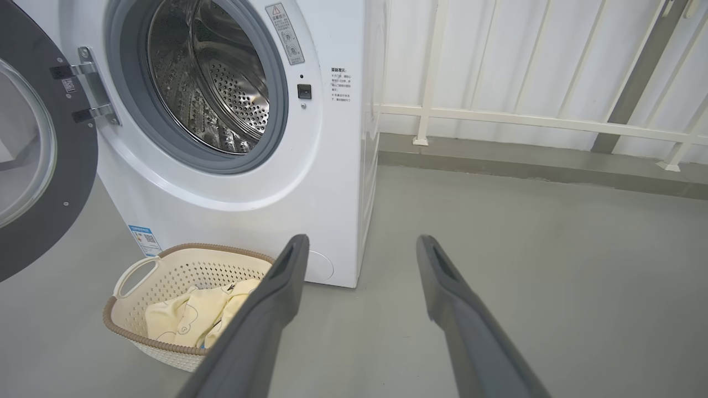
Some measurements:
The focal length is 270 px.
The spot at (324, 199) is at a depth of 50.6 centimetres.
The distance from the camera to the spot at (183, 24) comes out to 65.4 centimetres.
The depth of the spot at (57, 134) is 41.2 centimetres.
